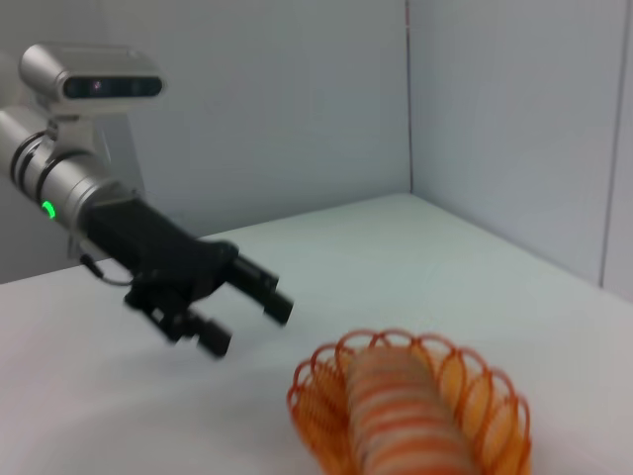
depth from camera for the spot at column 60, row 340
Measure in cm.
Looks like 59.7 cm.
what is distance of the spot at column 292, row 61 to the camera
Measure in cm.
82.3 cm from the camera.
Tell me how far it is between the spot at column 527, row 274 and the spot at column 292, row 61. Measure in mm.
Around 427 mm.
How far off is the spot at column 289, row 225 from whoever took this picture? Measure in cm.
I'd estimate 84.1 cm.
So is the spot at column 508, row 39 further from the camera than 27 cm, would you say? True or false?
true
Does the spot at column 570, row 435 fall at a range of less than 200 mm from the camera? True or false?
false
